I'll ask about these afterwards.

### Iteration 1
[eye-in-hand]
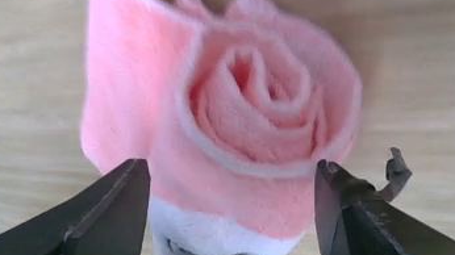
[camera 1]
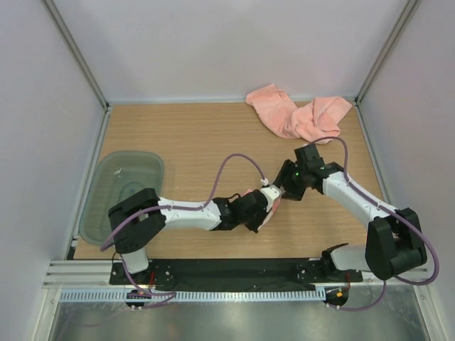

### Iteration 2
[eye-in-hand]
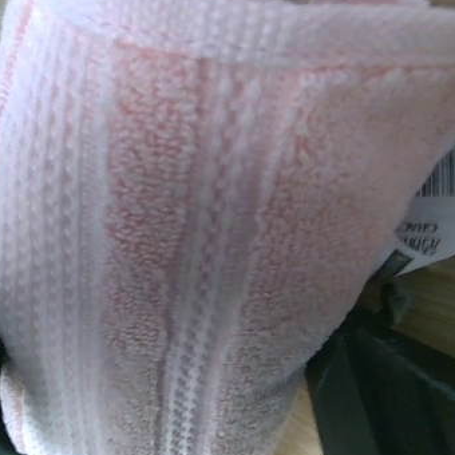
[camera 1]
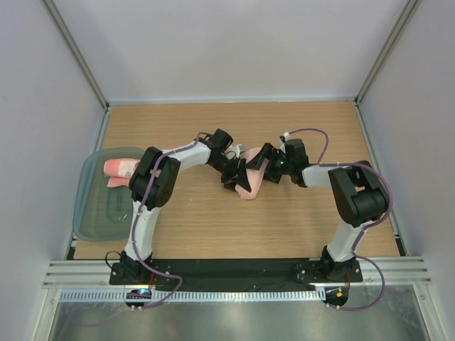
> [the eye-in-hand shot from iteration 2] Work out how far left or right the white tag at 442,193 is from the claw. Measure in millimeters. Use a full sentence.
To line the gripper up with the white tag at 442,193, it needs to move 62 mm right.
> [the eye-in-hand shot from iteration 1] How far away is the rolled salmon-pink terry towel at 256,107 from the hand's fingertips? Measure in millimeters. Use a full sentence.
The rolled salmon-pink terry towel at 256,107 sits 38 mm from the gripper's fingertips.
